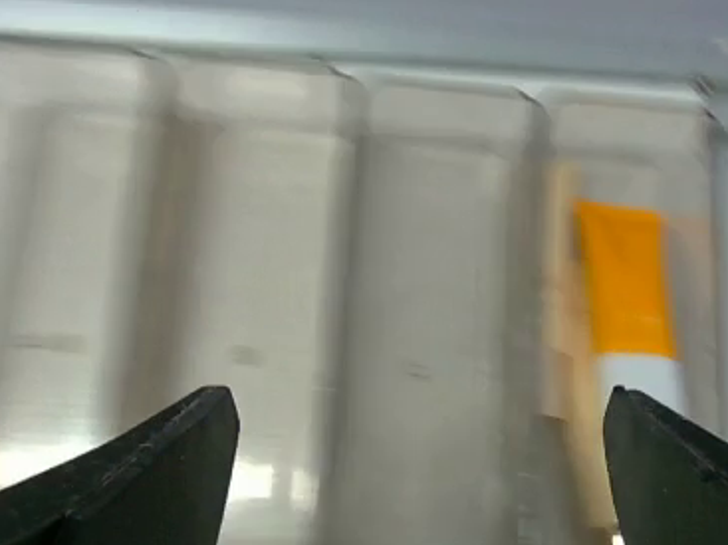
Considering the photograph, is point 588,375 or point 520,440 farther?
point 520,440

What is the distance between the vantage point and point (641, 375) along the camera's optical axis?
31.3 cm

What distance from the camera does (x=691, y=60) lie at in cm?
41.3

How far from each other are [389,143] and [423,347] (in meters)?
0.102

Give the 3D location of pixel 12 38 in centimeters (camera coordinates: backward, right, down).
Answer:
(-39.9, -17.3, -11.5)

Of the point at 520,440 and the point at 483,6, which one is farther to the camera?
the point at 483,6

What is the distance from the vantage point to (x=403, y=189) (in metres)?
0.379

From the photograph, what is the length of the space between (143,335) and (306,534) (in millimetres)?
114

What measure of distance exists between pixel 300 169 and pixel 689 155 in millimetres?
196

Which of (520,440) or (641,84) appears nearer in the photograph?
(520,440)

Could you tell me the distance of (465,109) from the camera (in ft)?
1.268

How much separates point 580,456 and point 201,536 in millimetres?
223

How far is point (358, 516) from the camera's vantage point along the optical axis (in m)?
0.339

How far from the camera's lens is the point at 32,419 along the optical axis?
0.345 m

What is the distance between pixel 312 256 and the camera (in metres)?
0.368

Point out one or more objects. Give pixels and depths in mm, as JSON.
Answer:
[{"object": "orange tube", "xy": [627, 284], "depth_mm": 341}]

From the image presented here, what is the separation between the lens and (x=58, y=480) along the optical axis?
0.099 m

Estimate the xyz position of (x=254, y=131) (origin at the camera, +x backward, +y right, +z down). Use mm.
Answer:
(-383, -52, -68)
